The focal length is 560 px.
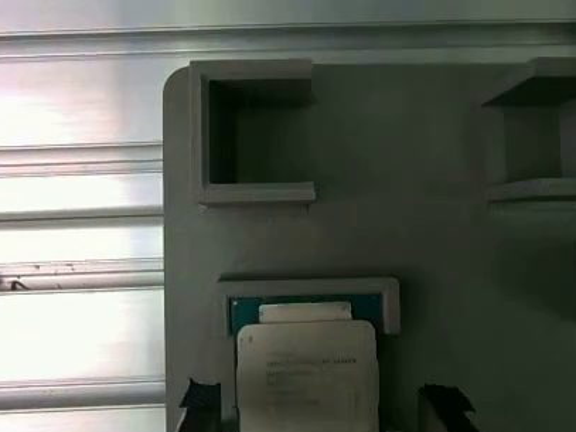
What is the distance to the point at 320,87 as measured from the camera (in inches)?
7.38

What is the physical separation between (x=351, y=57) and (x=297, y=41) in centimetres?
2.0

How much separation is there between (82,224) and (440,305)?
124 mm

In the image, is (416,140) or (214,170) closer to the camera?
(214,170)

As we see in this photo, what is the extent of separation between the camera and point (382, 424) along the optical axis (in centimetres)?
17.9

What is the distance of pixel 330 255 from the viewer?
187mm

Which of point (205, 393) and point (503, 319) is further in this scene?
point (503, 319)

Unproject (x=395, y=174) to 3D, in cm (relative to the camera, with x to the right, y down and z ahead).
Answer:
(3.6, -1.4, 18.8)

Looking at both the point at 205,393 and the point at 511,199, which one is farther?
the point at 511,199

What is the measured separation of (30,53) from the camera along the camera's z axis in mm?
192

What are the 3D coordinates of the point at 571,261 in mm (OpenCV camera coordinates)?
(96, 15, 190)

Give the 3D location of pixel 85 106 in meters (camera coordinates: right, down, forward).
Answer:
(-0.069, -0.037, 0.190)

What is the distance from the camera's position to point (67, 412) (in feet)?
0.627

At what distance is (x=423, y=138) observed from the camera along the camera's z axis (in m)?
0.188

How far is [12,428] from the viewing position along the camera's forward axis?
19.1 centimetres

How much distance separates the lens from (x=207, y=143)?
0.491ft

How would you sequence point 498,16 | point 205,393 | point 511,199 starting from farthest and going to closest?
point 498,16 > point 511,199 > point 205,393

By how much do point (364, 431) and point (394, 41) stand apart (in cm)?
13.0

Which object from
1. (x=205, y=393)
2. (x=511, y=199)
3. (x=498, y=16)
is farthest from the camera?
(x=498, y=16)

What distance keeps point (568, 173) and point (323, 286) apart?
0.090 m

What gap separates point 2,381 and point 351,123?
0.482 ft

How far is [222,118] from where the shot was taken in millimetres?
167

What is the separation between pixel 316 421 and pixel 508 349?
0.070m
